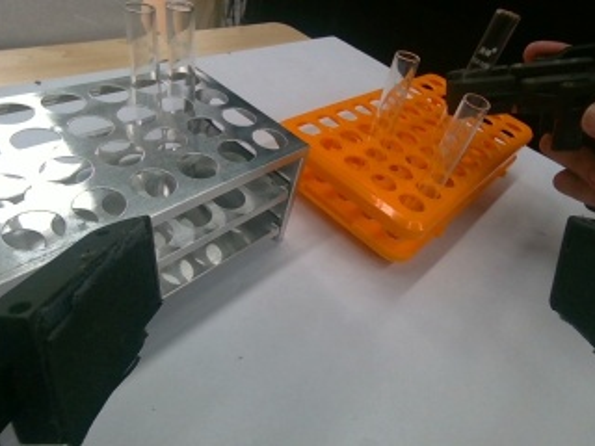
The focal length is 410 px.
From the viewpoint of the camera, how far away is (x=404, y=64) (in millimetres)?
237

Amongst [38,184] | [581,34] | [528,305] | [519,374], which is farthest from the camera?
[581,34]

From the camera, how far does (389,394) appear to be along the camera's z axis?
0.676ft

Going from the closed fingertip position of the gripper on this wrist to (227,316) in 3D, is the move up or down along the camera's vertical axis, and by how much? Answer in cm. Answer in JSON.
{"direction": "down", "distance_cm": 4.9}

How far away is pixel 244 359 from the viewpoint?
0.203 m

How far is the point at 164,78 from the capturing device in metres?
0.234

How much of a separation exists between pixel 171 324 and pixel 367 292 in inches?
4.60

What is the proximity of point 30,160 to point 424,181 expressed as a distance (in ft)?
0.710

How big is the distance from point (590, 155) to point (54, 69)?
1.493ft

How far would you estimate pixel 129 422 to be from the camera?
17.1 centimetres

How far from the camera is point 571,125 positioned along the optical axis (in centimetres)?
23.4

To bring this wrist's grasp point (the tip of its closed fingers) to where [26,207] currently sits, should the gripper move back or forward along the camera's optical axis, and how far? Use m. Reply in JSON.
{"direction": "forward", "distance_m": 0.036}

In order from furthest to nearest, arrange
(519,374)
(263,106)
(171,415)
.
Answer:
(263,106) > (519,374) > (171,415)

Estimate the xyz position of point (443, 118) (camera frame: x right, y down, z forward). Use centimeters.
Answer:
(12.6, -9.0, 34.3)

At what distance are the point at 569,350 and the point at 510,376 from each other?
0.059 m

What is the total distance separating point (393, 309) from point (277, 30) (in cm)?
49.9

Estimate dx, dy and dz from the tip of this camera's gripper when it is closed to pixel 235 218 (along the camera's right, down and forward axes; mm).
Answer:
(-46, -4, 102)

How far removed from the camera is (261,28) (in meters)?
0.597

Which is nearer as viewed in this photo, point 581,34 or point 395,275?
point 395,275

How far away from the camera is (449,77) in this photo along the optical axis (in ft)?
0.853

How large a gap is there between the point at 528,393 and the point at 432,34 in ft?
3.625

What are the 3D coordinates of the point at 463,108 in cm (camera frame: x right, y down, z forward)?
(9.0, -6.2, 21.4)

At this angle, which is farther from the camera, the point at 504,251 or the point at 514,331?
the point at 504,251

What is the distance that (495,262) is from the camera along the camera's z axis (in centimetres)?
30.2

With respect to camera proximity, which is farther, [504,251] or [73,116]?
[504,251]

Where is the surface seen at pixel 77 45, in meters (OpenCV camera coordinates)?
(-0.232, -0.188, 0.432)

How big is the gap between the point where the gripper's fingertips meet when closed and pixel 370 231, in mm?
154
